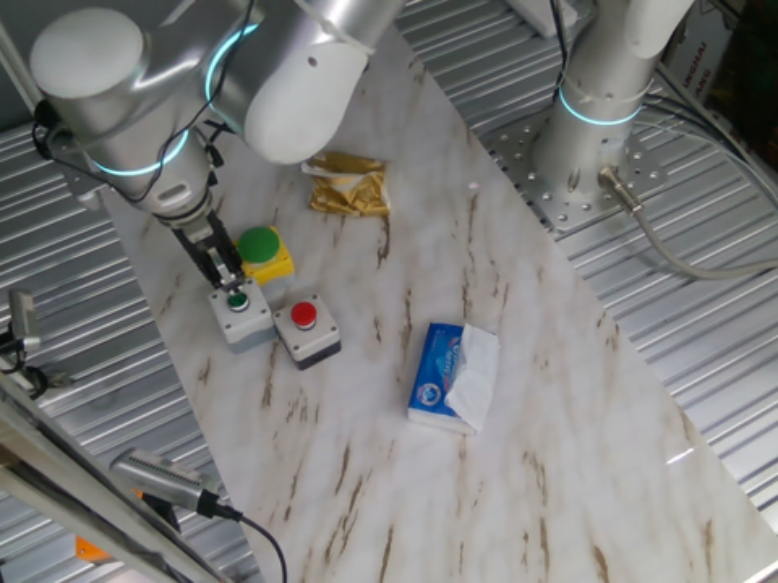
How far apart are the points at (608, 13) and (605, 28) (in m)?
0.03
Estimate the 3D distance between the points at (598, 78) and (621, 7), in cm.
12.5
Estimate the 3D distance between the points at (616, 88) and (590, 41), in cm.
7.7
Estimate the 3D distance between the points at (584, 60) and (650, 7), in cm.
14.1
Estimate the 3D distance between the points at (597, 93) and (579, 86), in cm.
2.8
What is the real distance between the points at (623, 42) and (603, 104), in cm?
11.3
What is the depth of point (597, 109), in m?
1.07
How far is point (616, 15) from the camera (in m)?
0.93
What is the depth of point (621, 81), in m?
1.02
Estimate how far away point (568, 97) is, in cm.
109.0
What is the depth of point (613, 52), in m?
0.98
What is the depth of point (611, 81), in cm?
101.9
